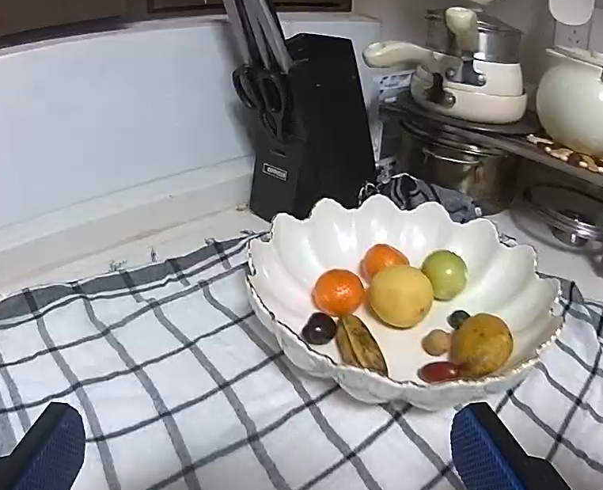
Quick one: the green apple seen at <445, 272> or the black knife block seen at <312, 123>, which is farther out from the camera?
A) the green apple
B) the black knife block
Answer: B)
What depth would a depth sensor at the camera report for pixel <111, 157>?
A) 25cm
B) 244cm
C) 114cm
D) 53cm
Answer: D)
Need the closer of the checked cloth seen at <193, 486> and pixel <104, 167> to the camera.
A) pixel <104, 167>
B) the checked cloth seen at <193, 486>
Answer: B)
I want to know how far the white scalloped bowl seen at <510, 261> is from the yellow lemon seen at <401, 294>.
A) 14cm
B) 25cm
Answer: A)
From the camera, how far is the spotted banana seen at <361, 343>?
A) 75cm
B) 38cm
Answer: B)
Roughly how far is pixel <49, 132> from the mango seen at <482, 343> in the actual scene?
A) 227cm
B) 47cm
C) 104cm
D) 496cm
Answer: B)
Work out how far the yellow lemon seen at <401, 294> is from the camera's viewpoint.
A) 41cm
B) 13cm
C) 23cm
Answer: A)
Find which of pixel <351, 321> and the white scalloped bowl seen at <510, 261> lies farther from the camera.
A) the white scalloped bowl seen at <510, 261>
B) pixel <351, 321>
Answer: A)
